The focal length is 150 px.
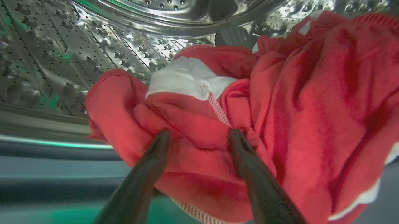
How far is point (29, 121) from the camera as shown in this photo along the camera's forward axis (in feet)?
0.349
